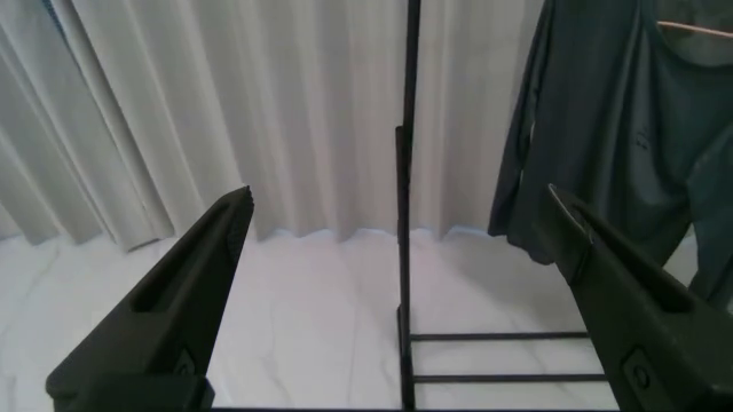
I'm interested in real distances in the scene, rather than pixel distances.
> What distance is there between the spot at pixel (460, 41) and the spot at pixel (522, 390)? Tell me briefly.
Around 1.08 m, point to point.
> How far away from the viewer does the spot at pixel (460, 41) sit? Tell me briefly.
Approximately 1.21 m.
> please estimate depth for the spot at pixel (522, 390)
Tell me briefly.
About 1.03 m.
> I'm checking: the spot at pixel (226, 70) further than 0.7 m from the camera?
Yes
